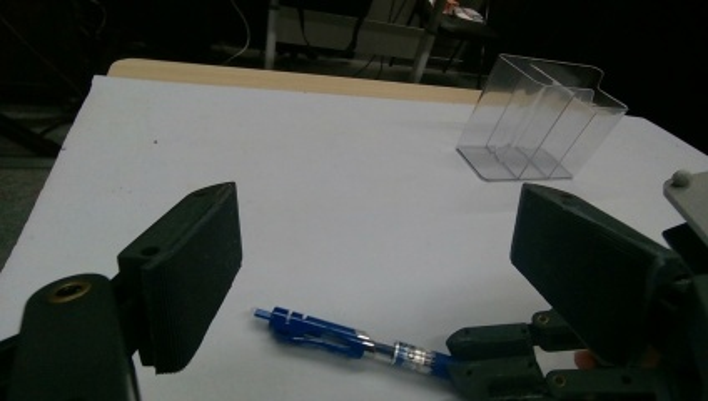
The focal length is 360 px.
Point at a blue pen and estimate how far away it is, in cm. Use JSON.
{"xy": [298, 329], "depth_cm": 18.8}
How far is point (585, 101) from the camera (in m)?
0.348
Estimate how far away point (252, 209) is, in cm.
25.6
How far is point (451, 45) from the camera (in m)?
2.350
